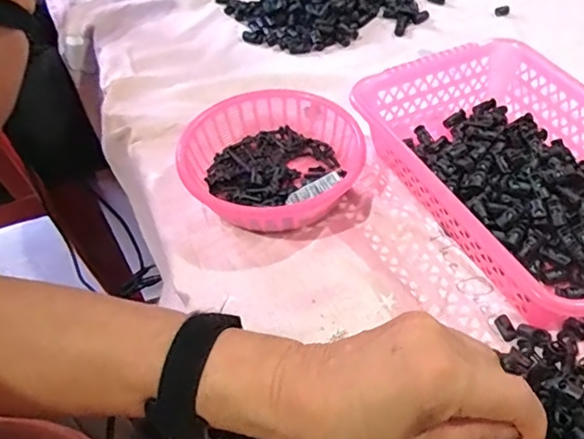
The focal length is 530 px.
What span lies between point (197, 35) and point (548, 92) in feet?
1.494

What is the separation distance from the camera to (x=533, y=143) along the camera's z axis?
1.703ft

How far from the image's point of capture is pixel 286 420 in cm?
25.7

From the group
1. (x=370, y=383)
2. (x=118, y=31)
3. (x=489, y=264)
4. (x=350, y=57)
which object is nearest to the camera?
(x=370, y=383)

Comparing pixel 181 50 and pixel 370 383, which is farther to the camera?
pixel 181 50

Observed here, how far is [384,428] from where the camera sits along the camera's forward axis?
23.8 cm

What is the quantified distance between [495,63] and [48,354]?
505 mm

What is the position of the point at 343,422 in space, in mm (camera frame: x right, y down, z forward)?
(24, 95, 246)

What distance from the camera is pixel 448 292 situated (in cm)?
44.0

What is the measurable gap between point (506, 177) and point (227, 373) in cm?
34.2

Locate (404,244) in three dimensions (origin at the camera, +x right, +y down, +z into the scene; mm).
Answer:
(104, 23, 478)

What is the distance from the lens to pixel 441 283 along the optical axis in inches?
17.56

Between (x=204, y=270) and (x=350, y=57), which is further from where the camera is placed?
(x=350, y=57)

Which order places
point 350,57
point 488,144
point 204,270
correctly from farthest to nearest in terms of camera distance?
point 350,57, point 488,144, point 204,270

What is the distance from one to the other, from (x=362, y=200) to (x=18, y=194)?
20.02 inches

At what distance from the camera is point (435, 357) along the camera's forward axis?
0.237 metres

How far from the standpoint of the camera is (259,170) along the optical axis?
20.89 inches

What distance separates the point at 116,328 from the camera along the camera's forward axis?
30.1 centimetres

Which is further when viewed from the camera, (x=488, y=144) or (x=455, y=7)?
(x=455, y=7)

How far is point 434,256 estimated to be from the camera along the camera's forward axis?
465 mm

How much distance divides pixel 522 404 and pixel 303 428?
0.345ft

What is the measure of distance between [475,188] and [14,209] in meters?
0.639

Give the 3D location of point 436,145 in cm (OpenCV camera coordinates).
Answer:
(15.2, -7.8, 54.5)
